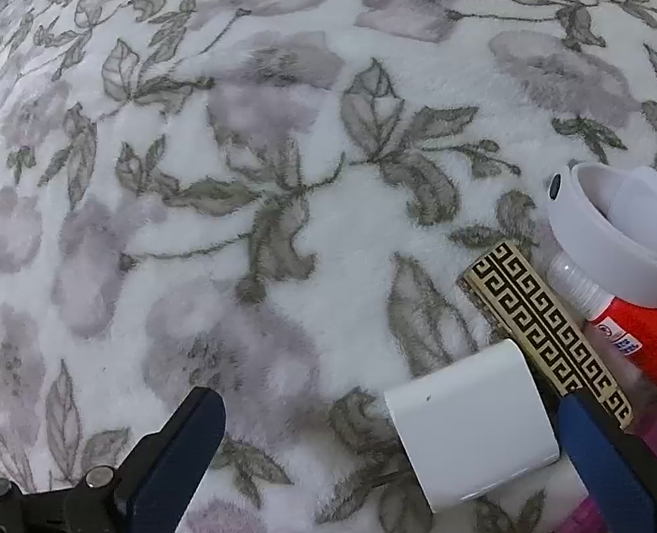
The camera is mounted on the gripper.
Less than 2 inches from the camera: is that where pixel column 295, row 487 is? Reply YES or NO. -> NO.
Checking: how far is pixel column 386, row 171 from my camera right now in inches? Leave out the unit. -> 5.8
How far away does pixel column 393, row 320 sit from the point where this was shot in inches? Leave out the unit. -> 5.3
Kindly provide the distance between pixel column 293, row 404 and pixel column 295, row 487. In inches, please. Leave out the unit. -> 1.2
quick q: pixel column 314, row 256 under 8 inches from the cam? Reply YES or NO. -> YES.
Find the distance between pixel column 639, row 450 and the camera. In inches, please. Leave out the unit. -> 2.5
